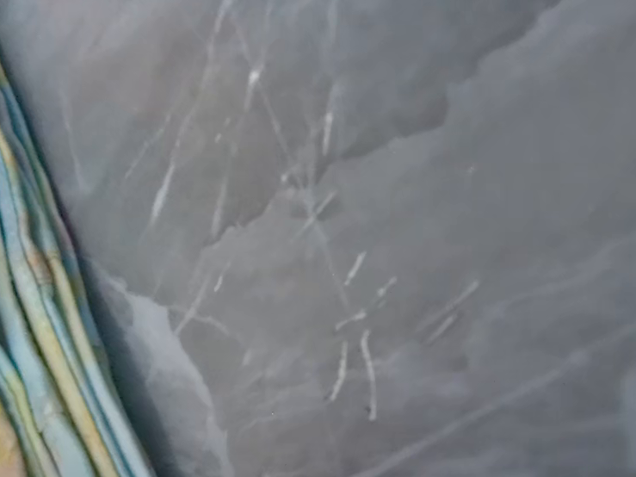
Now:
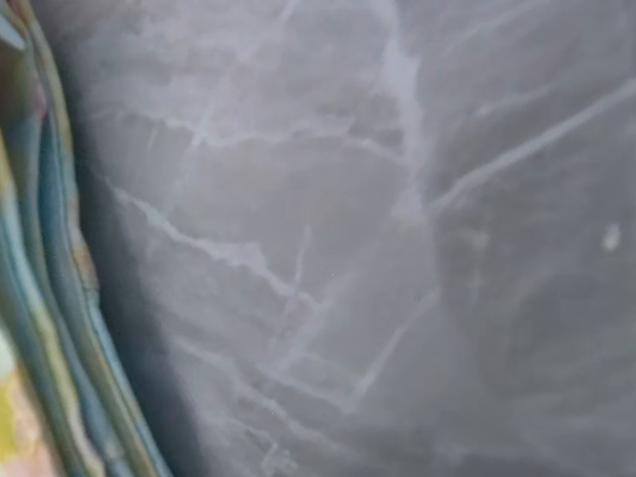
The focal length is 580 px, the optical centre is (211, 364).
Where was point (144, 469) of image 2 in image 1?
moved
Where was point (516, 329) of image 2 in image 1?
out of view
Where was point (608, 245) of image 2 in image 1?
out of view
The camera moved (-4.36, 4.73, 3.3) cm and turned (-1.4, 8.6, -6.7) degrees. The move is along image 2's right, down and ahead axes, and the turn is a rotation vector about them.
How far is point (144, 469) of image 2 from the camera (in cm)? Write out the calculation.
In image 1: it moved, so can't triangulate
Depth ≈ 10.2 cm
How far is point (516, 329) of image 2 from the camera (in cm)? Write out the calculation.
In image 1: out of view, so can't triangulate
Depth ≈ 7.5 cm
